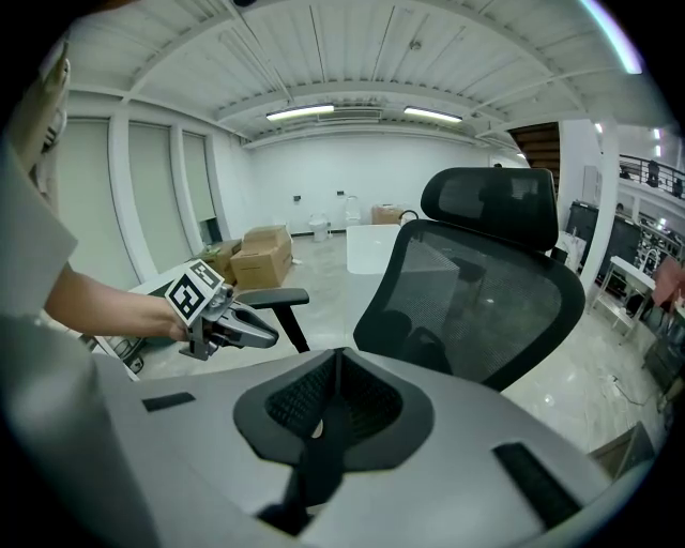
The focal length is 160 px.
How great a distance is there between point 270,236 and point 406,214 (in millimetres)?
1757

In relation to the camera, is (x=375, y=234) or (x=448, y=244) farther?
(x=375, y=234)

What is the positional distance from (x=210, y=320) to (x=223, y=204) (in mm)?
3509

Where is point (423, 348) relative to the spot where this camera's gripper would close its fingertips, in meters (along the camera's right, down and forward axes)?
(0.228, 0.152, 0.292)

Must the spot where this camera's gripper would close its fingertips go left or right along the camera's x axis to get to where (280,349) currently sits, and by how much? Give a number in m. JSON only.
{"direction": "left", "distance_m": 0.513}

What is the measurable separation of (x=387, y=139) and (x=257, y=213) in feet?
12.585

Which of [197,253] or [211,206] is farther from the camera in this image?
[211,206]

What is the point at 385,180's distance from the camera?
12.415ft

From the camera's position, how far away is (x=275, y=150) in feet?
10.931

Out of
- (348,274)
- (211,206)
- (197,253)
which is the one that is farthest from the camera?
(211,206)

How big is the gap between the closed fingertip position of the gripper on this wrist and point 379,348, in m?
0.480

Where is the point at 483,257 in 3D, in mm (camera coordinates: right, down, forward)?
(332, -39, 314)

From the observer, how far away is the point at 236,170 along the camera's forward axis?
2881 millimetres

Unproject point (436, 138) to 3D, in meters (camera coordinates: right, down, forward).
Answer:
(2.459, -3.568, 3.204)

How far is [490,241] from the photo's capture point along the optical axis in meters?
0.301

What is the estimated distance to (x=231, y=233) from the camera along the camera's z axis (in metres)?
2.911

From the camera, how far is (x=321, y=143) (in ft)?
10.945

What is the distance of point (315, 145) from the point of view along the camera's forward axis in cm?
334.2

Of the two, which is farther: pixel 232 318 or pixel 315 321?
pixel 315 321

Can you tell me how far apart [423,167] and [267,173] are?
4.078 metres

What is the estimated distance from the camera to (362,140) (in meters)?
3.326

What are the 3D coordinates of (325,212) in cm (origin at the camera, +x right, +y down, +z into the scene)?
(-44.6, -161.7, 412.0)

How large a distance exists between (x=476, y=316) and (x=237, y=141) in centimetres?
482.2

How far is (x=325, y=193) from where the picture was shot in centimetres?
389.9

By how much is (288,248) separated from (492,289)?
2.513 m

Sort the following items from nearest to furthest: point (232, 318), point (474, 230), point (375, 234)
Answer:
point (232, 318) → point (474, 230) → point (375, 234)

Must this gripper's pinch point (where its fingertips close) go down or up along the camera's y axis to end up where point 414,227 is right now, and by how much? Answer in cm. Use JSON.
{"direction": "up", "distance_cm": 21.2}
